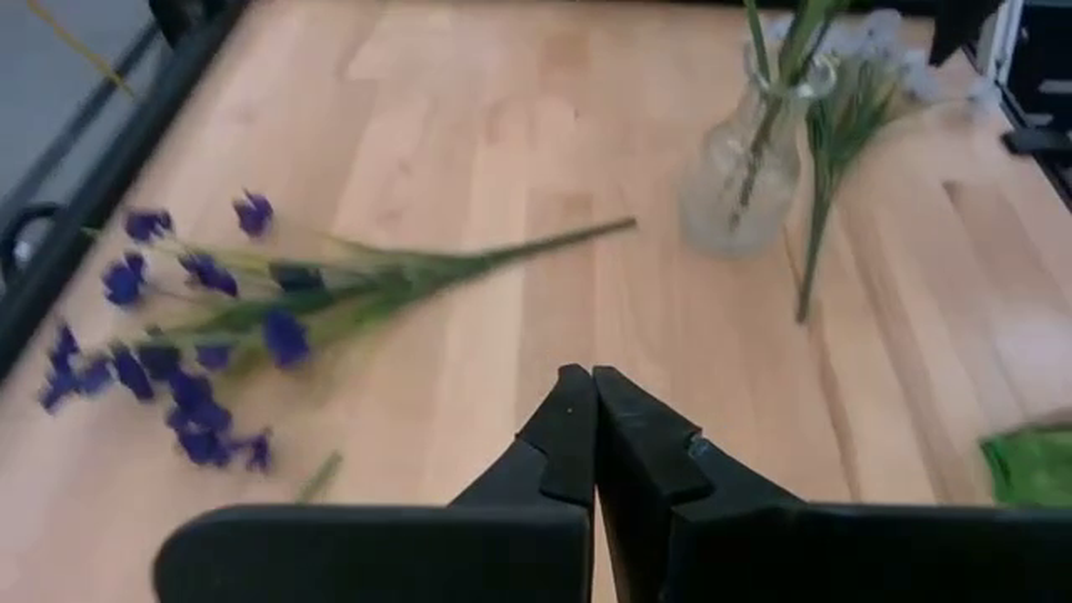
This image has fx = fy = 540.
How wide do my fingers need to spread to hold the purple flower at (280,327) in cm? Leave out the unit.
2.3
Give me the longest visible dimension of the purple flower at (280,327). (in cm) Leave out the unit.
3.3
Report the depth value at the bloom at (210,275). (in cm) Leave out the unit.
33.1
